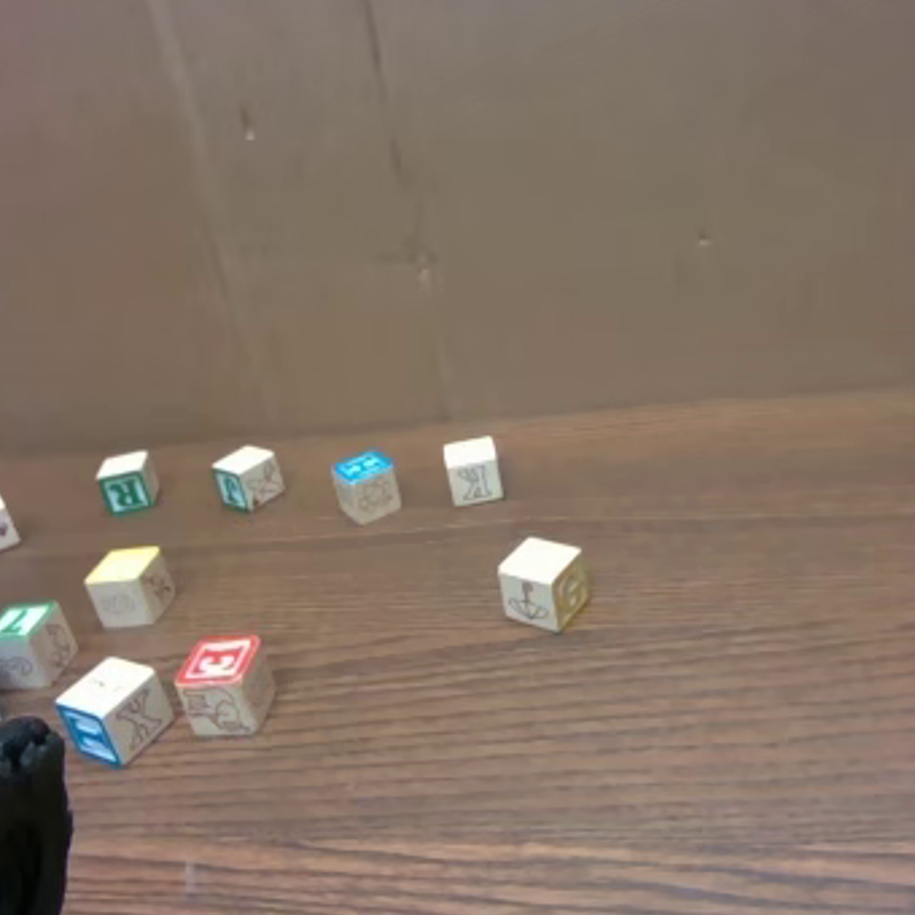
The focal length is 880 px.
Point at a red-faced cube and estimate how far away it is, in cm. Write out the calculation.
Pixel: (227, 676)
Edge pixels: (220, 640), (229, 734)
Size in pixels = √((229 - 220)² + (734 - 640)²) = 94 px
Real size ≈ 4.0 cm
Depth = focal length · real size / size in pixels = 880 · 4.0 / 94 = 37.4 cm
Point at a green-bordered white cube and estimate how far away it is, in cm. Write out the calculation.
Pixel: (25, 644)
Edge pixels: (10, 606), (41, 686)
Size in pixels = √((41 - 10)² + (686 - 606)²) = 86 px
Real size ≈ 4.3 cm
Depth = focal length · real size / size in pixels = 880 · 4.3 / 86 = 44.0 cm
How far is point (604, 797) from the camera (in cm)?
31.6
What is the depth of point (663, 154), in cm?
55.8
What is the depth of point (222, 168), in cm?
60.3
